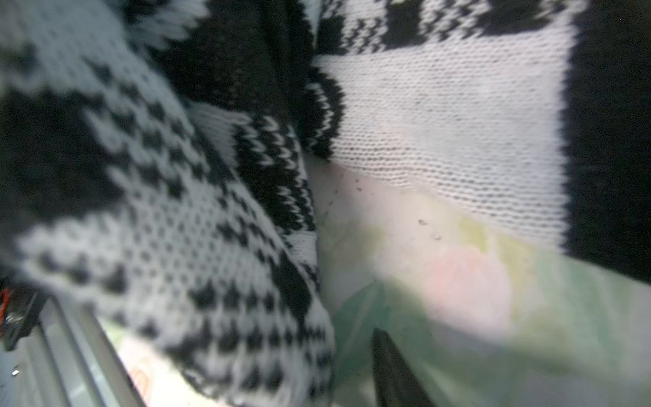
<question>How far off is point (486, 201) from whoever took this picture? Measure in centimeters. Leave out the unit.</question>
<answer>8.6</answer>
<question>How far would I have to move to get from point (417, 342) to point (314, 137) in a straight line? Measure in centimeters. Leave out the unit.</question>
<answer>9.7</answer>
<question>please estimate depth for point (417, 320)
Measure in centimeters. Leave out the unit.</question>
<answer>9.1</answer>
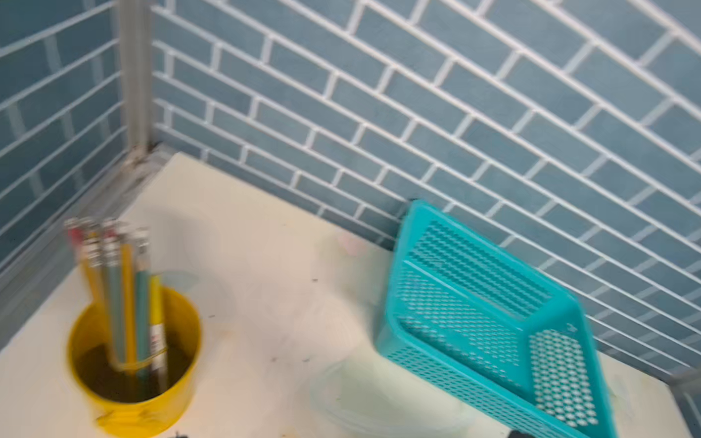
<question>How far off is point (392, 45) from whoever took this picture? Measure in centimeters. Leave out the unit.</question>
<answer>42.7</answer>
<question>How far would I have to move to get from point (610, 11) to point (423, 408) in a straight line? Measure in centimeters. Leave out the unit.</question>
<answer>49.4</answer>
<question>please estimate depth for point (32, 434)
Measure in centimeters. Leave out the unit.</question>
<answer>27.6</answer>
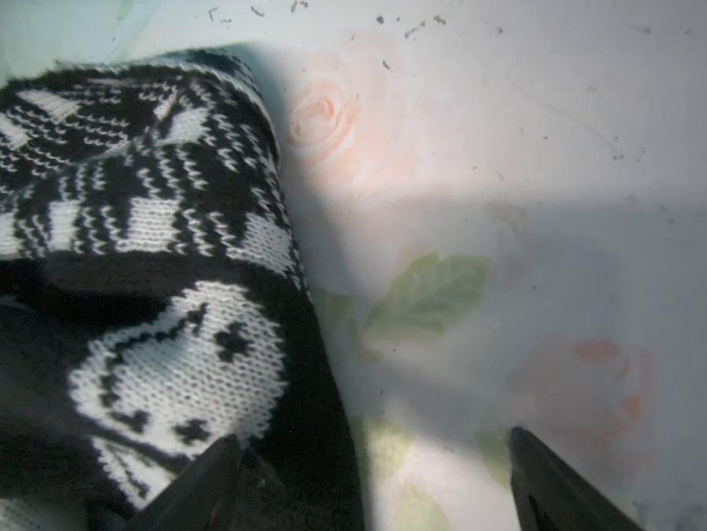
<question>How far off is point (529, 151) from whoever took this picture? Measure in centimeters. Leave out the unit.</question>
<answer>10.9</answer>
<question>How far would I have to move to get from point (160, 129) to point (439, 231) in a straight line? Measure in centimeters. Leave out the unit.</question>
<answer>12.7</answer>
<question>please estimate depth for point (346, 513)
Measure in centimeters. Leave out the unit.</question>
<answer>11.1</answer>
